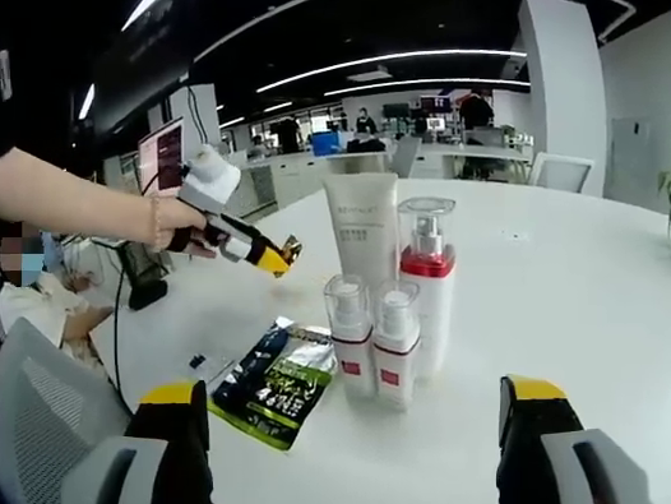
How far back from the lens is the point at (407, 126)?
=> Approx. 4.769 m.
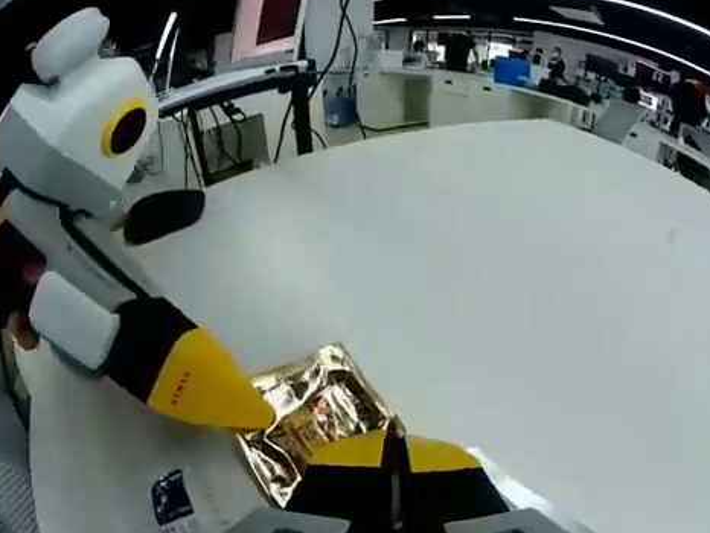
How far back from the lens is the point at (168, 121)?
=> Approx. 1.323 m.
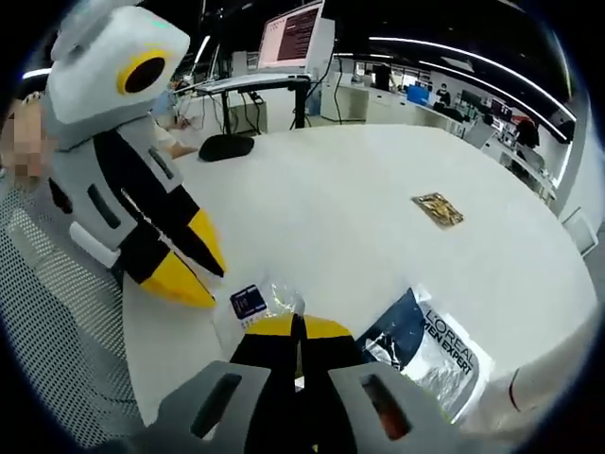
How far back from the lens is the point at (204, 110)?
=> Approx. 1.304 m.
